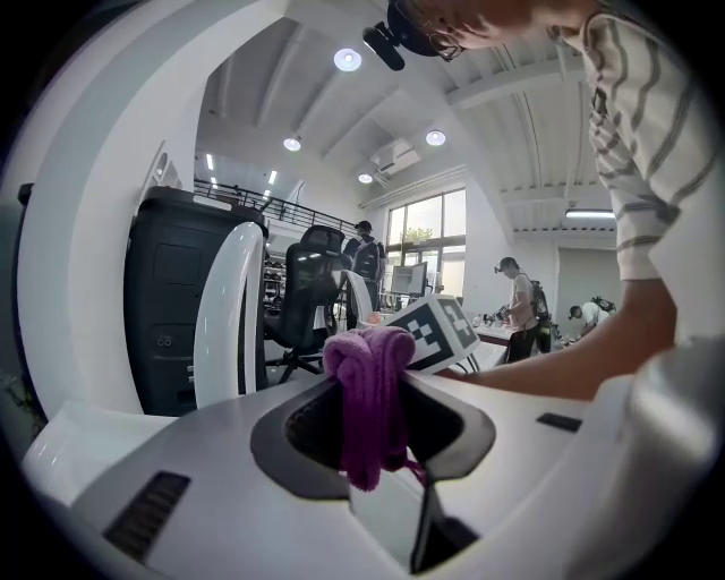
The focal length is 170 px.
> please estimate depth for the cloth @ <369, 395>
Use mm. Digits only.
88
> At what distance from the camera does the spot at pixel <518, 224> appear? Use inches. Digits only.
118.0
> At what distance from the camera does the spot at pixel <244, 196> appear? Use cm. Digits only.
424.0
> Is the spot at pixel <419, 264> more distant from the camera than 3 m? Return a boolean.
False
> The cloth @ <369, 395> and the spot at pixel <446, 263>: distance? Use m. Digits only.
5.521
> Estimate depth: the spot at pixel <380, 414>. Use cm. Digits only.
8.5
